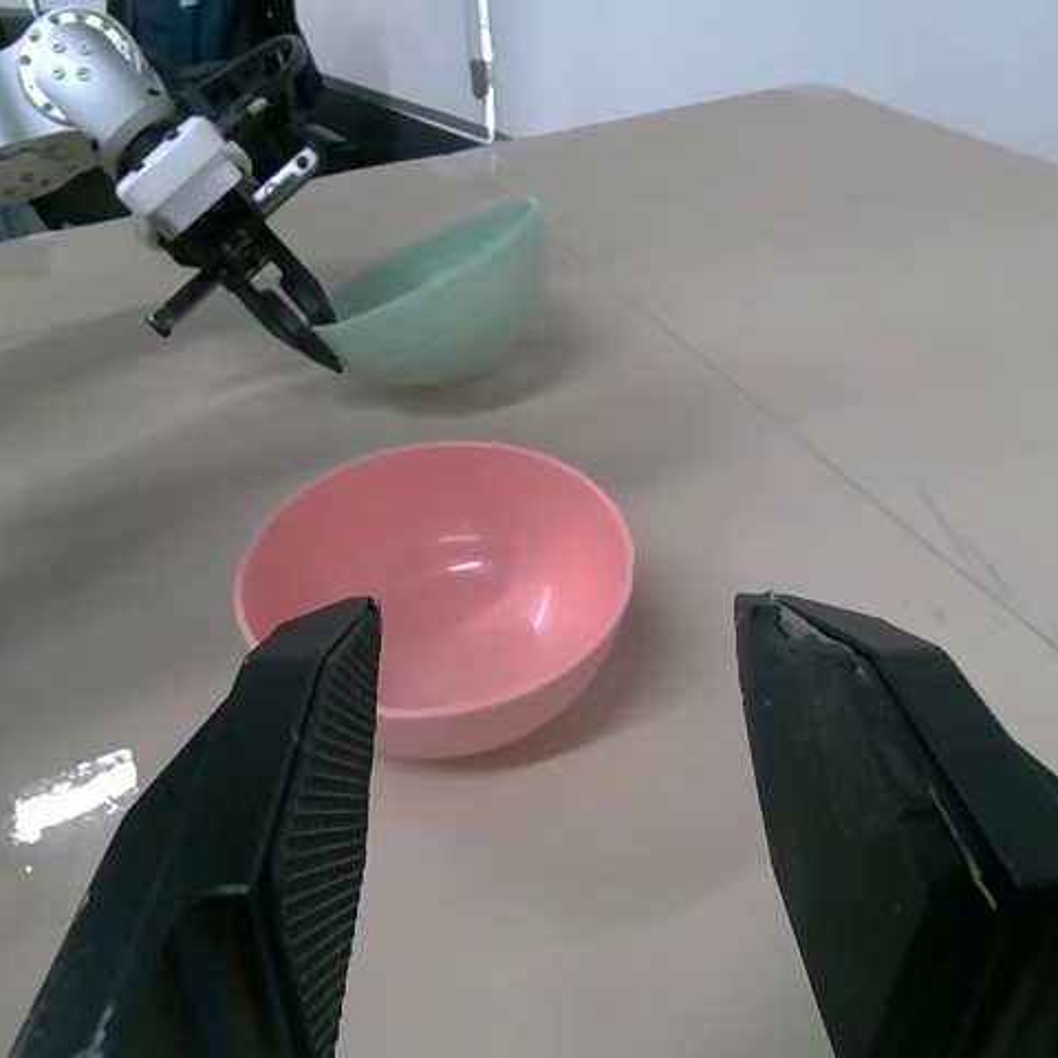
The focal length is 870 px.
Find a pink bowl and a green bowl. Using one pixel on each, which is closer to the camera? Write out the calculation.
Pink bowl: pixel (494, 556), depth ~ 35.7 cm
Green bowl: pixel (444, 307), depth ~ 41.9 cm
Depths: 35.7 < 41.9
Closer to the camera: pink bowl
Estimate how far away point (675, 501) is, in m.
0.389
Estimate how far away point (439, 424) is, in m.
0.446
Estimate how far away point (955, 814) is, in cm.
6.0
